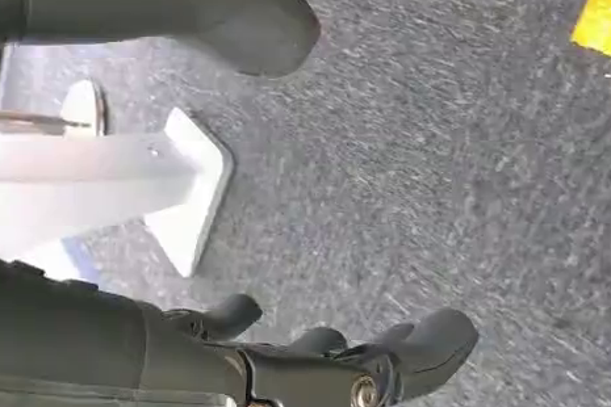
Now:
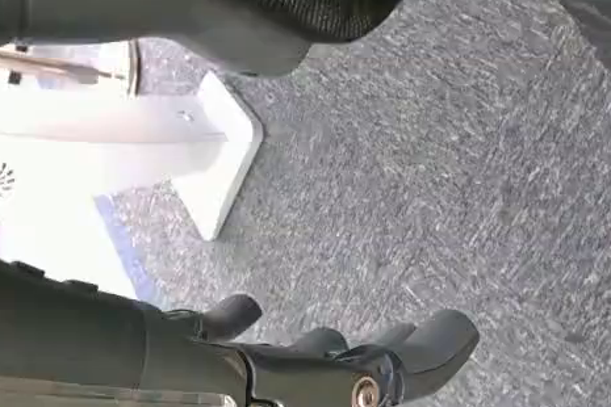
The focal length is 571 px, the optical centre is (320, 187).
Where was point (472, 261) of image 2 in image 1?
[451, 260]
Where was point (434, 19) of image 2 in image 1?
[390, 27]
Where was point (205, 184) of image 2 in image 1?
[179, 219]
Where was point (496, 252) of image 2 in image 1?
[473, 248]
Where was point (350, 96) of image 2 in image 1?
[315, 113]
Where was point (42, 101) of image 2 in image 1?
[13, 147]
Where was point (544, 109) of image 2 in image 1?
[505, 99]
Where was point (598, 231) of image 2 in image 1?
[571, 212]
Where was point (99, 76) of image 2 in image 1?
[66, 126]
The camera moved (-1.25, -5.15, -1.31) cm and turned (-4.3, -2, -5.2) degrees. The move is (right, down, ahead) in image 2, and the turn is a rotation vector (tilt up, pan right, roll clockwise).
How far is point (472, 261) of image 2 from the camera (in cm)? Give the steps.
Same point in image 1: (451, 260)
Lens distortion: small
Corrected for the turn = (451, 260) rotated by (4.3, 2, 5.2) degrees = (466, 230)
Parallax in y = 230 - 261 = -31 px
Pixels from centre = 230 - 187 = 43 px
Depth = (focal length · move down - pixels from centre · move ahead) / parallax = (571 · (-5.15) - 43 · (-1.31)) / (-31) = (-2940.65 - (-56.33)) / (-31) = -2884.32 / (-31) = 93.0 cm
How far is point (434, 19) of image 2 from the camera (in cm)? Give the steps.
Same point in image 1: (390, 27)
Lens distortion: small
Corrected for the turn = (390, 27) rotated by (4.3, 2, 5.2) degrees = (429, -13)
Parallax in y = -13 - 19 = -32 px
Pixels from centre = -13 - 187 = -200 px
Depth = (focal length · move down - pixels from centre · move ahead) / parallax = (571 · (-5.15) - (-200) · (-1.31)) / (-32) = (-2940.65 - 262) / (-32) = -3202.65 / (-32) = 100.1 cm
